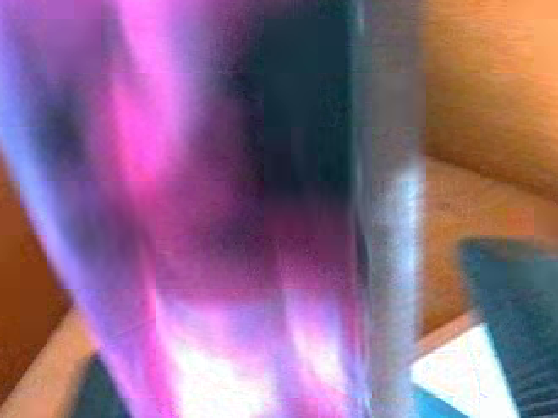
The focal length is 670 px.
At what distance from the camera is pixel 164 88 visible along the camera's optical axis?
6.8cm

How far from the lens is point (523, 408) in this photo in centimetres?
7.6

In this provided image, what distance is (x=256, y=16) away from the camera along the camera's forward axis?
0.068 metres

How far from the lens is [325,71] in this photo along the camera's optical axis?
0.231ft

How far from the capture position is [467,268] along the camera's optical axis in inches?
3.68

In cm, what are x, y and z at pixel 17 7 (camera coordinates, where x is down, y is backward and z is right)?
(-1.9, -6.3, -2.5)

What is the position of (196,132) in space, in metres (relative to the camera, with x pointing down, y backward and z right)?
(-0.008, -0.071, -0.009)

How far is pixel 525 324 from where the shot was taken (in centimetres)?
7.9

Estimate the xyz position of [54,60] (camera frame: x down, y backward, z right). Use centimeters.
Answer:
(-1.4, -6.6, -2.2)

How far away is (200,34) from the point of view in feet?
0.220

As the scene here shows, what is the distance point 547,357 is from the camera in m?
0.073

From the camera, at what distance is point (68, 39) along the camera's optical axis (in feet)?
0.214
